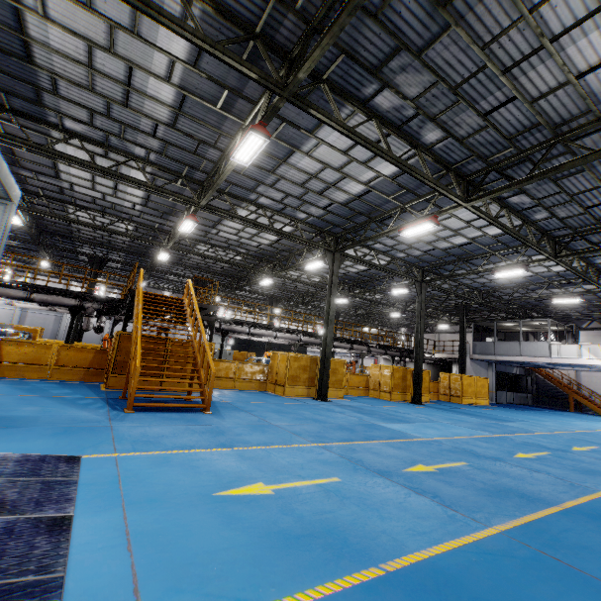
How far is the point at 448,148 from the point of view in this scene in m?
10.4

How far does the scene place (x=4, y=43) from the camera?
8436 millimetres

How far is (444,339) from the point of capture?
44.5 metres

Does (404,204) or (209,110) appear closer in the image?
(209,110)

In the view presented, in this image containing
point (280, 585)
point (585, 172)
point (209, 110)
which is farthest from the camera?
point (585, 172)

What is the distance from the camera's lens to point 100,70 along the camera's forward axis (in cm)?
895

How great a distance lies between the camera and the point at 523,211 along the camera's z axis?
44.6ft

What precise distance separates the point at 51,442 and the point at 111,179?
13.1 meters

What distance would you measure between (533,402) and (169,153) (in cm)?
4071

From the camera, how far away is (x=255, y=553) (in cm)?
295

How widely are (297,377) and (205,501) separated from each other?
521 inches

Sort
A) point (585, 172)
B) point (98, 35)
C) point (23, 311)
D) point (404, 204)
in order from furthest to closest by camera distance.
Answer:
point (23, 311) > point (404, 204) > point (585, 172) > point (98, 35)

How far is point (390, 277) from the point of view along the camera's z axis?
25257 mm

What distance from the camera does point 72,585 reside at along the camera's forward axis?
7.70ft

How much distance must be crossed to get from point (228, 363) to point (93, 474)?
12.8 m

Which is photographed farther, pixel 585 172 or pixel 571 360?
pixel 571 360

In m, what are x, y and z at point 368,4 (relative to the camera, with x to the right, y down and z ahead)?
(1.42, -6.14, 6.56)

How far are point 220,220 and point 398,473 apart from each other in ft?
51.4

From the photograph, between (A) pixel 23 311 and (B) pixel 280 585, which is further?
(A) pixel 23 311

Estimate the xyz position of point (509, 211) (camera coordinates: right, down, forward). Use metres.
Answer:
(8.88, -3.80, 13.39)

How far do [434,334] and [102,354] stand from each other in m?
42.6

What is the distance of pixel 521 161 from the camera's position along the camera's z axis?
10570 mm

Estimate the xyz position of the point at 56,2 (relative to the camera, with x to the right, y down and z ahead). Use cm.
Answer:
(-554, -678, 726)
